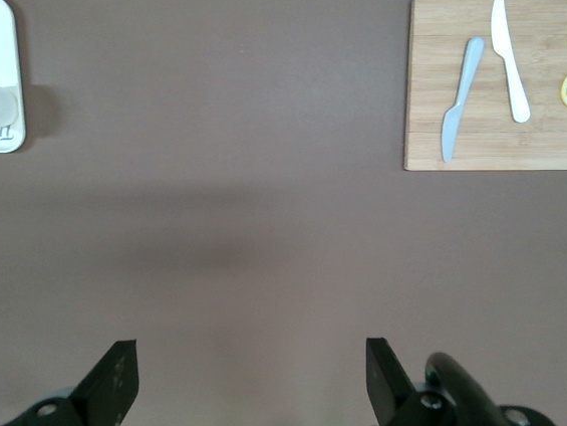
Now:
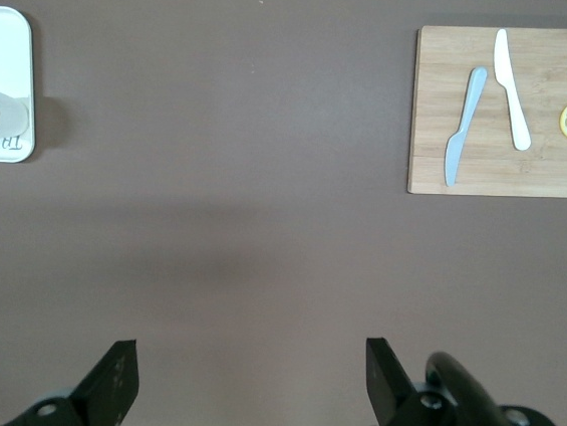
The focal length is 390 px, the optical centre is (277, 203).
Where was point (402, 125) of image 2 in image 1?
[397, 100]
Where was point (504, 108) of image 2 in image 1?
[502, 79]
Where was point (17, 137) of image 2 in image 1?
[8, 127]
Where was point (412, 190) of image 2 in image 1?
[409, 167]
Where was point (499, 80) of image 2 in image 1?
[496, 50]
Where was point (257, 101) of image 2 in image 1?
[248, 82]
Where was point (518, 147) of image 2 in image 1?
[517, 119]
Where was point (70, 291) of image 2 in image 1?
[70, 280]
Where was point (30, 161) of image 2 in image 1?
[22, 151]
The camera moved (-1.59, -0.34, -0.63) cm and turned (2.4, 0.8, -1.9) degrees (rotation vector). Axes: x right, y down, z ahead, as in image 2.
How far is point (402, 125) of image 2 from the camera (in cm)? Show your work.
Match in image 1: (397, 100)
Lens distortion: small
Corrected for the turn = (397, 100) rotated by (-2.4, -0.8, 1.9) degrees = (393, 122)
Disparity in x = 393 − 402 = -9 px, too small to triangulate
Depth by eye ≈ 57.9 cm
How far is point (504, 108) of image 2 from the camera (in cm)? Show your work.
Match in image 1: (502, 79)
Lens distortion: small
Corrected for the turn = (502, 79) rotated by (-2.4, -0.8, 1.9) degrees = (496, 105)
Disparity in x = 496 − 504 = -8 px, too small to triangulate
Depth by eye ≈ 56.5 cm
